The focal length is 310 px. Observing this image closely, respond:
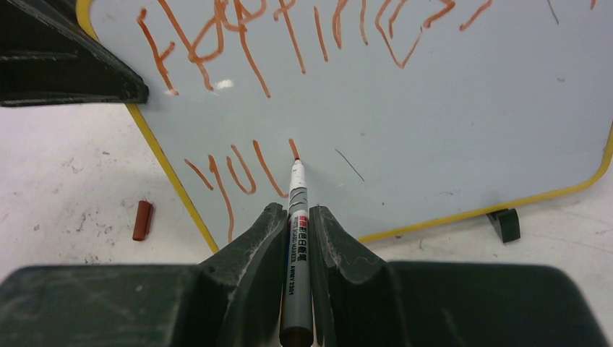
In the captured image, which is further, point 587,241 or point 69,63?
point 587,241

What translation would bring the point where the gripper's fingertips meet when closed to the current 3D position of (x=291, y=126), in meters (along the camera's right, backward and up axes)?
(-0.005, -0.049, 0.048)

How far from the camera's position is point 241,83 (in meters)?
0.18

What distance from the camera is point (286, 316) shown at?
86 mm

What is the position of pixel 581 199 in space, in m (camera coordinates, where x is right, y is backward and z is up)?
(0.223, -0.249, -0.021)

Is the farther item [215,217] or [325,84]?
[215,217]

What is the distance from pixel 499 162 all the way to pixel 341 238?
0.584 feet

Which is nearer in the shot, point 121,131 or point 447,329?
point 447,329

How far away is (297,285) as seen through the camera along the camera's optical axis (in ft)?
0.31

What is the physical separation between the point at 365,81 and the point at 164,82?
0.12 m

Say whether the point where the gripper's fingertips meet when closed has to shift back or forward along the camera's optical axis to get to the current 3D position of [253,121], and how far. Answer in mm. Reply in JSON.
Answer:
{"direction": "forward", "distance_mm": 45}

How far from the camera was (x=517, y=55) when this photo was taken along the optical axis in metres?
0.18

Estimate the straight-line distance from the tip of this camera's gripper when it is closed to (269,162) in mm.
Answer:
70

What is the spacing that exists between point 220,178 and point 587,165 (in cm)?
26.5

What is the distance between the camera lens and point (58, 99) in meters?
0.17

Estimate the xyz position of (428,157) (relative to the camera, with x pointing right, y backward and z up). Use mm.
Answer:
(86, -216, 11)

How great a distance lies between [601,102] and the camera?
20.0cm

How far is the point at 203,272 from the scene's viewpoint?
3.5 centimetres

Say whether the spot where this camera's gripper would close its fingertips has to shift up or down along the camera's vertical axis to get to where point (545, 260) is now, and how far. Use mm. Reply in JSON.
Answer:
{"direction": "down", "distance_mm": 48}

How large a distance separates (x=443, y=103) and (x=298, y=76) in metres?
0.09

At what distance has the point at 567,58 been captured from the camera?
185 millimetres

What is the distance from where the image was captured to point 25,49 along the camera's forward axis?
0.511 feet

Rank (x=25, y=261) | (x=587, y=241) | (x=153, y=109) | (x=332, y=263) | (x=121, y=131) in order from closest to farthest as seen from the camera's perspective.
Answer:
(x=332, y=263), (x=153, y=109), (x=587, y=241), (x=25, y=261), (x=121, y=131)

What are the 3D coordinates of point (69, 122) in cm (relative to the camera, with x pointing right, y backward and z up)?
(-33.2, -43.8, 7.1)

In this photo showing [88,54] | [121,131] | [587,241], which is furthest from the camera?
[121,131]

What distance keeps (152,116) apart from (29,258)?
0.924 ft

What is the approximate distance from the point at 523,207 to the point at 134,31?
0.30 meters
